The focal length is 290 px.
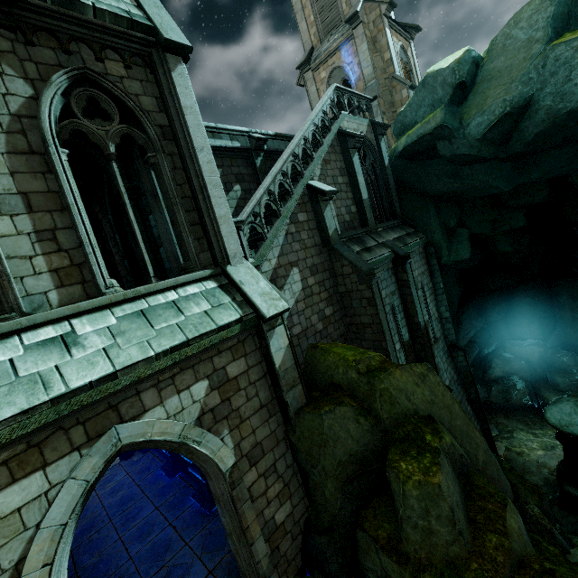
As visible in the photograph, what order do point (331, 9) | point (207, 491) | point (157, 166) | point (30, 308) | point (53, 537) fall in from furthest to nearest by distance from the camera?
point (331, 9) > point (207, 491) > point (157, 166) > point (30, 308) > point (53, 537)

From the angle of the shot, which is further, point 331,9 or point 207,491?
point 331,9

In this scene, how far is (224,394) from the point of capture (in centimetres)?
610

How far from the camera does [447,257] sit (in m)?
15.4

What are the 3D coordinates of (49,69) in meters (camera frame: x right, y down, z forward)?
(-4.39, -4.03, 5.30)

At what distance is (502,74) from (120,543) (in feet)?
63.2

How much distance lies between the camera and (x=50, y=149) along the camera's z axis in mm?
5035

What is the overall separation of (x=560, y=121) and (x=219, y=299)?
10.9 m

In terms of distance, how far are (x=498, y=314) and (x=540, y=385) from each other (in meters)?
5.60

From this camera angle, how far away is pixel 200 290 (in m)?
6.46

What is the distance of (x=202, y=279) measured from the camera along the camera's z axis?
21.9ft

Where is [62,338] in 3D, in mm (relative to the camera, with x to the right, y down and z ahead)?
(-3645, 793, 4656)

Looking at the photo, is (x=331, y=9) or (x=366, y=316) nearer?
(x=366, y=316)

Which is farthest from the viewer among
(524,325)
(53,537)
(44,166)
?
(524,325)

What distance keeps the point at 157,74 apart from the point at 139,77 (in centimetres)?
41

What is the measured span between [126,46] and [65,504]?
28.0 ft

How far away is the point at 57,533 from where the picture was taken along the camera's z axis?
13.2 feet

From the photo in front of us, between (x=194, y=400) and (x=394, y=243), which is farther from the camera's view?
(x=394, y=243)

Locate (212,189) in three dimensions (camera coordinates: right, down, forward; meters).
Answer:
(-1.83, -2.40, 6.94)

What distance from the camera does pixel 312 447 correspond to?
257 inches

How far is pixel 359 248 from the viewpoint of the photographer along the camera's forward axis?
1148cm

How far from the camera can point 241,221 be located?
27.9 feet

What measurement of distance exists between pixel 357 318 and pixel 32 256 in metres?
9.49
